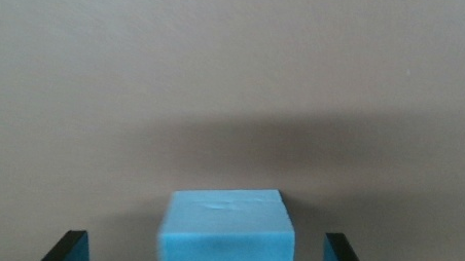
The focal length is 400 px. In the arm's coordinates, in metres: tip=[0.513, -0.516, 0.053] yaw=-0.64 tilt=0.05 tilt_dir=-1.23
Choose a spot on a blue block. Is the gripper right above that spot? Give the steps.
Blue block: at (225, 260)
Going straight down, the gripper lands at: (207, 230)
Offset right in the picture ≈ 0.008 m
Offset up in the picture ≈ -0.012 m
Picture right, in the arm's axes = (cos(yaw), sin(yaw)) = (cos(-0.64), sin(-0.64)) = (0.802, -0.597)
Picture up, in the arm's axes = (-sin(yaw), cos(yaw)) = (0.597, 0.802)
Move = offset right · picture right + offset up · picture up = 0.008 · (0.802, -0.597) + (-0.012) · (0.597, 0.802) = (-0.001, -0.014) m
Target = tip + move = (0.513, -0.516) + (-0.001, -0.014) = (0.512, -0.530) m
Length of the move = √((-0.001)² + (-0.014)²) = 0.014 m
Lined up (within 0.02 m)? 0.014 < 0.02, so yes
